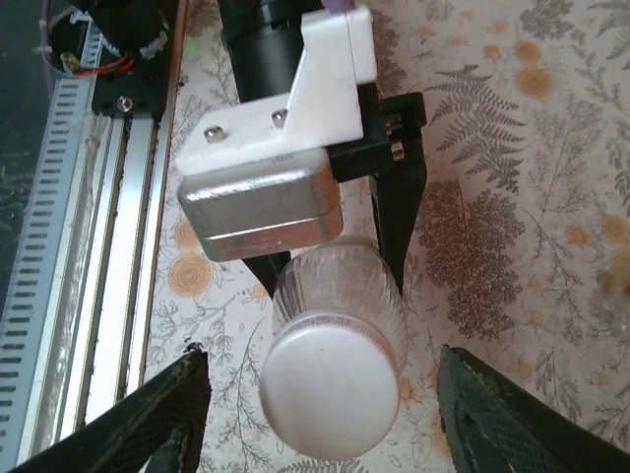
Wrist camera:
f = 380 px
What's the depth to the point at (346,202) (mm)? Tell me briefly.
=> Its depth is about 369 millimetres.
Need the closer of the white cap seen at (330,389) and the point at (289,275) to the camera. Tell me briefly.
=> Looks like the white cap seen at (330,389).
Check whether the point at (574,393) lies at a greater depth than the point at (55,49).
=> no
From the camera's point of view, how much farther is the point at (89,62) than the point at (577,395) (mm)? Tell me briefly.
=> 94 millimetres, approximately.
